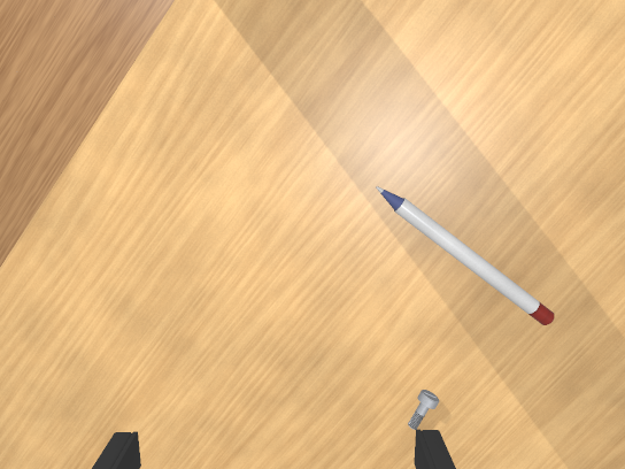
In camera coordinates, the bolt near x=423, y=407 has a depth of 0.27 m.
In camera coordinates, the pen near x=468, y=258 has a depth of 0.25 m.
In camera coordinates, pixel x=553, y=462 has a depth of 0.28 m.
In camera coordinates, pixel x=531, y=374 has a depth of 0.27 m.
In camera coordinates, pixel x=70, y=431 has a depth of 0.28 m.
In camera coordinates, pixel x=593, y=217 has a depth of 0.25 m.
